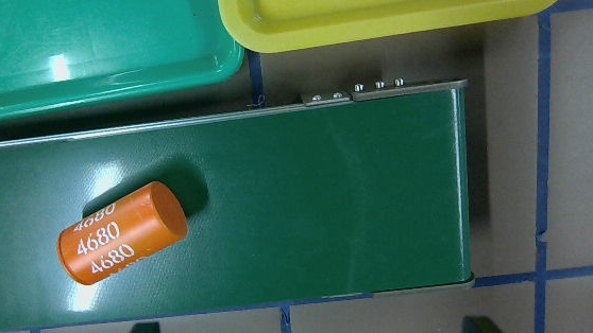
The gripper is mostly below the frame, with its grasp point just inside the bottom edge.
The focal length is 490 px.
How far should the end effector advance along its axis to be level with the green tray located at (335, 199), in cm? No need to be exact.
21

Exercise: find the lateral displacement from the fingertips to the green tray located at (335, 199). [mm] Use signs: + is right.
34

